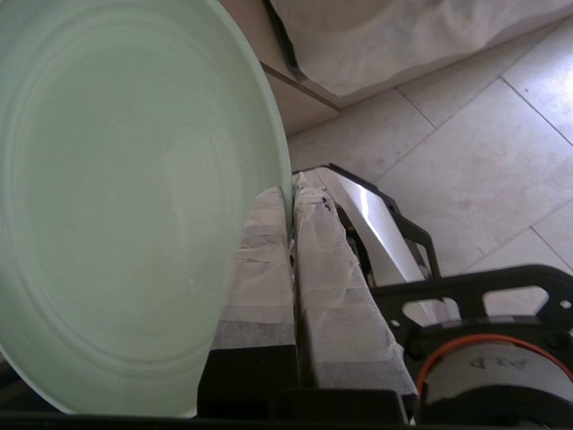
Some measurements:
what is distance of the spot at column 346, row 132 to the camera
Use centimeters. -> 107.7
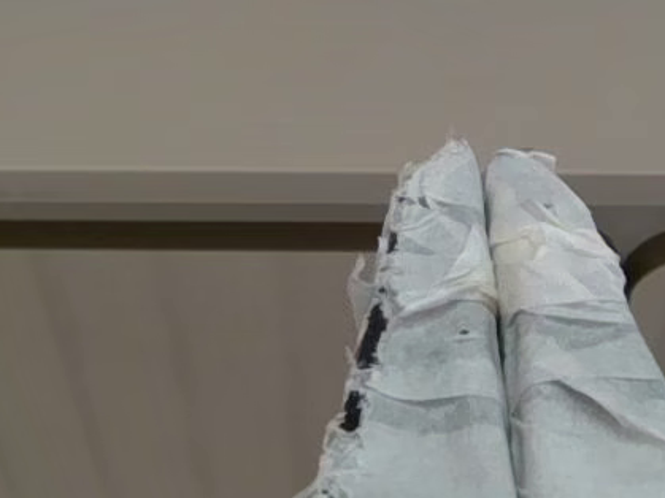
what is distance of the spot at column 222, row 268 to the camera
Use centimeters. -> 39.3
